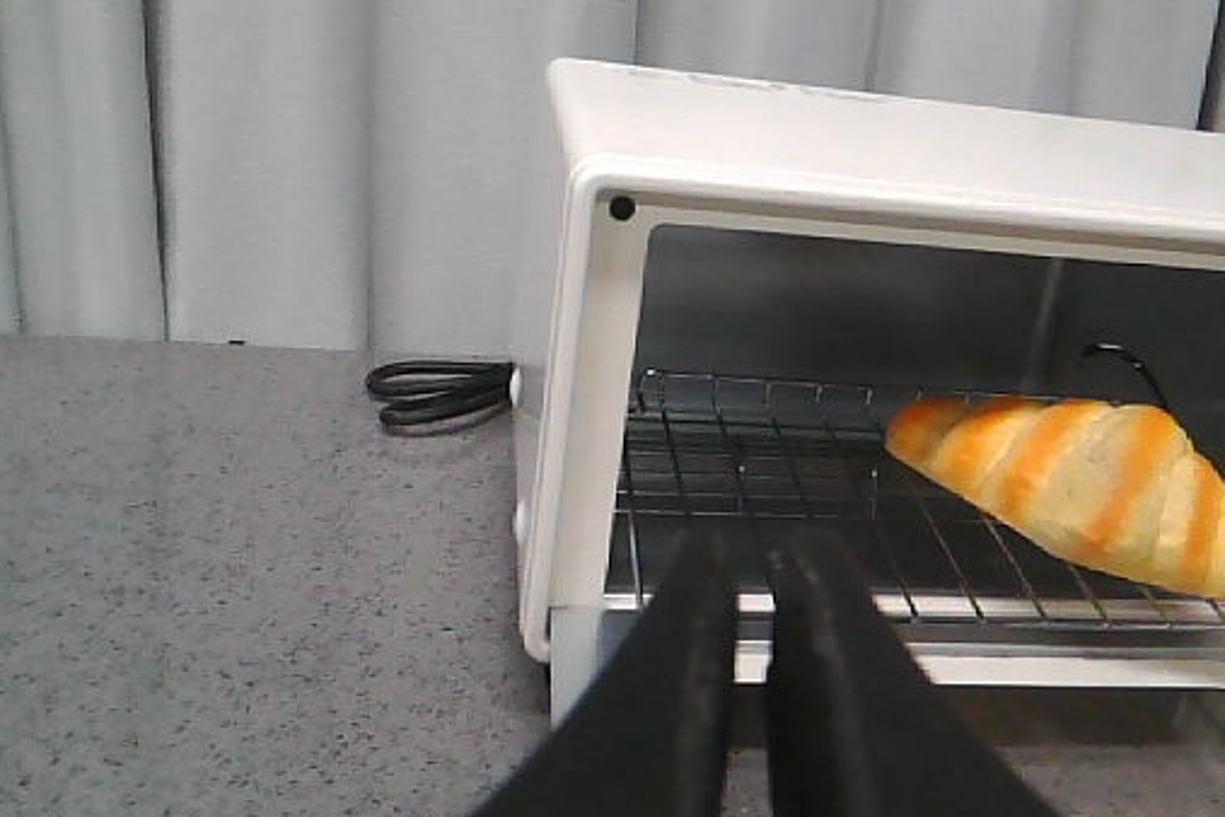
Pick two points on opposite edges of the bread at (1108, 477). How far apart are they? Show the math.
Physical size ≈ 6.2 cm
Endpoints: (1083, 565), (1129, 405)
Apparent size = √((1129 - 1083)² + (565 - 405)²) = 166 px
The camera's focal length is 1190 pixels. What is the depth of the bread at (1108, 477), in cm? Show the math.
Distance from the camera = focal length × physical size / apparent size = 1190 × 6.2 / 166 = 44.4 cm
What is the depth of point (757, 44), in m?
0.692
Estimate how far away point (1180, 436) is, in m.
0.436
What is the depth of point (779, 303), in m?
0.593
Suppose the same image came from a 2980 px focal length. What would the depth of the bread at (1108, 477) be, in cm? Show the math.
Distance from the camera = focal length × physical size / apparent size = 2980 × 6.2 / 166 = 111.3 cm
